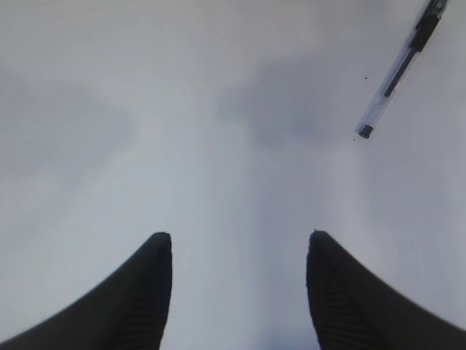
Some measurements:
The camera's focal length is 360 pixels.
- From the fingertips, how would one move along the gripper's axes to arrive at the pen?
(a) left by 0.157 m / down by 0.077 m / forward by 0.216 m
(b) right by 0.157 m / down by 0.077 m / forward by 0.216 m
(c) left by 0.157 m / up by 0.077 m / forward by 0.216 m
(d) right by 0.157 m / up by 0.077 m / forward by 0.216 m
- (d)
